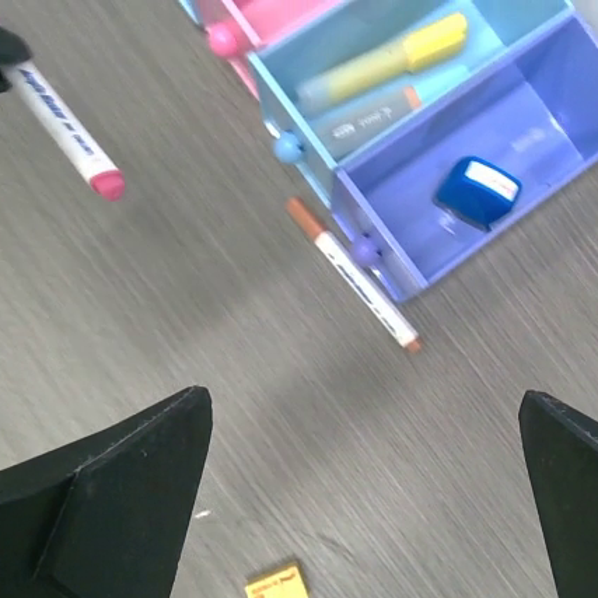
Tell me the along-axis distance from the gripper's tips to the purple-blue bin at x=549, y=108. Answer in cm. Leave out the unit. 27.4
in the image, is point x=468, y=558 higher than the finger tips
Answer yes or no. No
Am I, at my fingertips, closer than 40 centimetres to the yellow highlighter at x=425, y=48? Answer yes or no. Yes
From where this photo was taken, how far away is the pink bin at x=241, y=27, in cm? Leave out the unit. 27.9
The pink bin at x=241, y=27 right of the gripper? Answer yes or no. No
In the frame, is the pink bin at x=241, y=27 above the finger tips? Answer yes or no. Yes
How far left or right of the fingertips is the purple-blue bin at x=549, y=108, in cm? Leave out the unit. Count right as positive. 12.1
